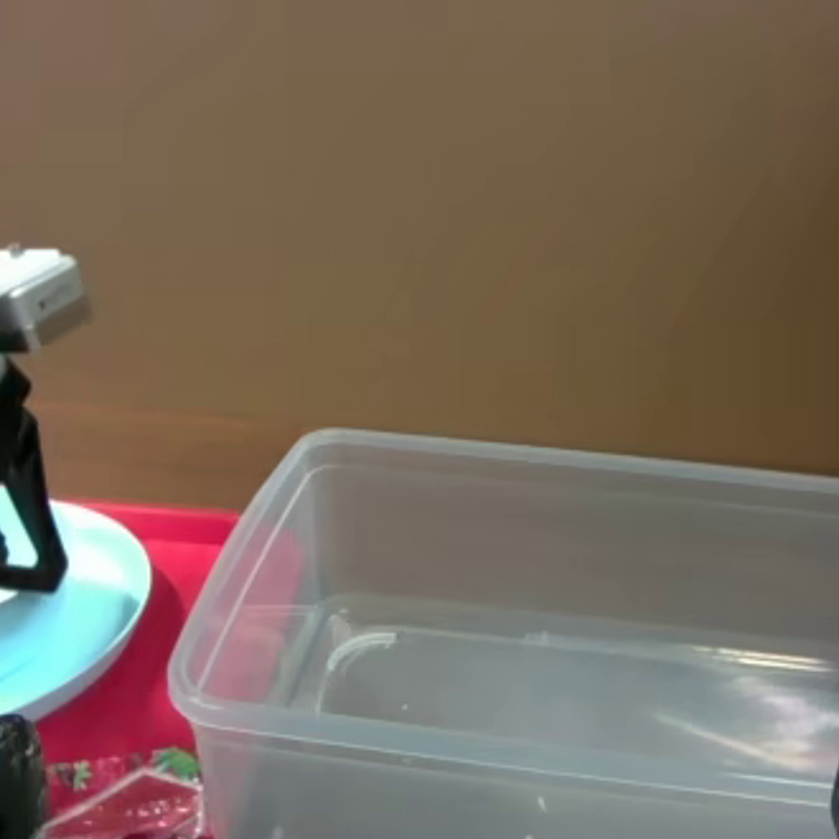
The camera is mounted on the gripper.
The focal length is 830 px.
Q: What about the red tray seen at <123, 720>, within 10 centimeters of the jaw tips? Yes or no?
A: no
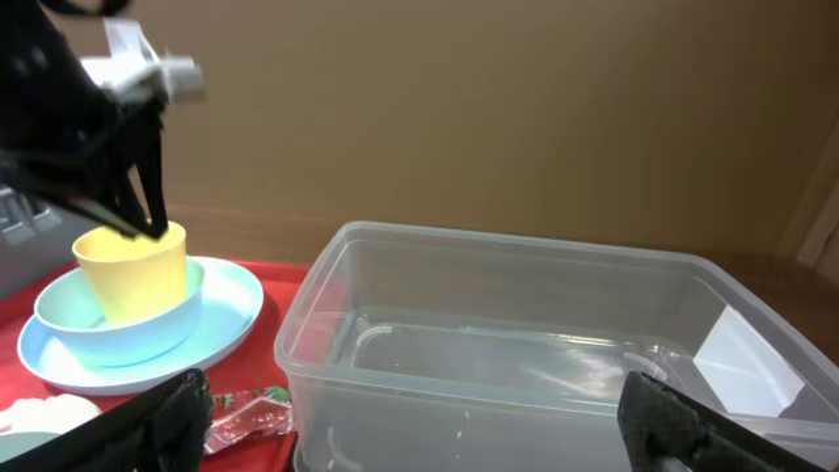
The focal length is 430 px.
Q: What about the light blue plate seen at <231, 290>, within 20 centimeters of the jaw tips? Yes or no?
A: no
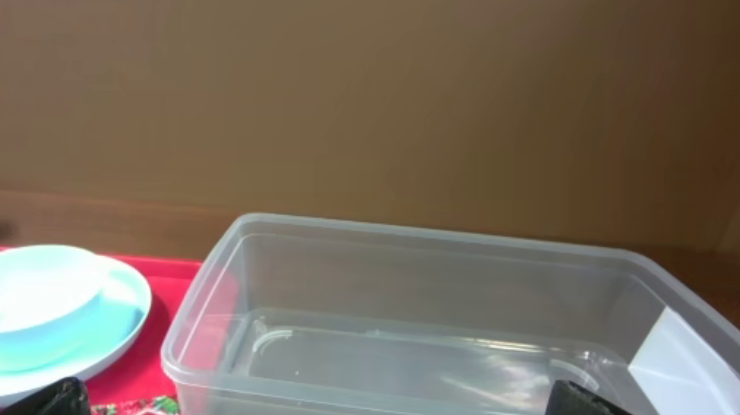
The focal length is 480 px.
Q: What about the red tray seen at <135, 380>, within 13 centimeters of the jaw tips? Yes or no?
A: no
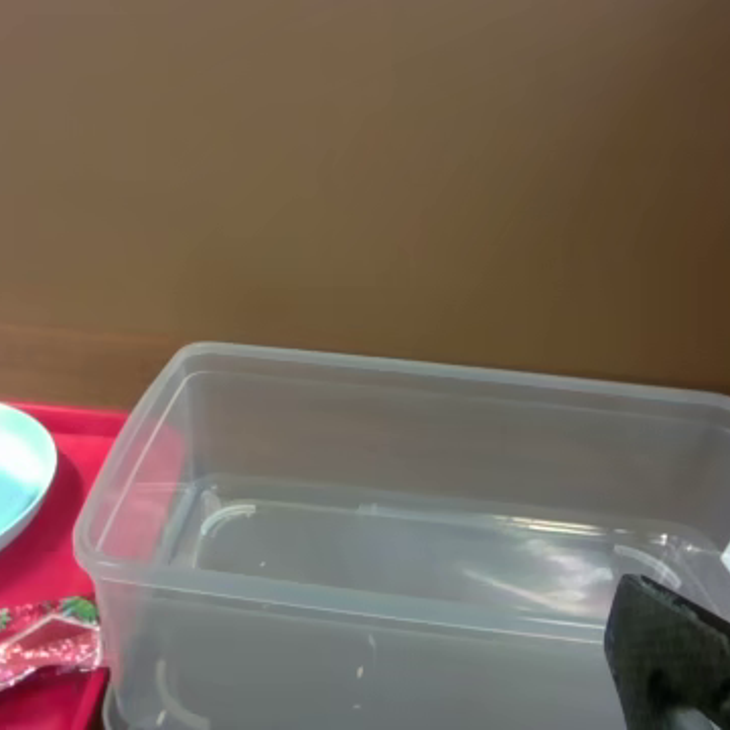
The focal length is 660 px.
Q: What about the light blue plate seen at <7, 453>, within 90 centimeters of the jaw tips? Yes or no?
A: yes
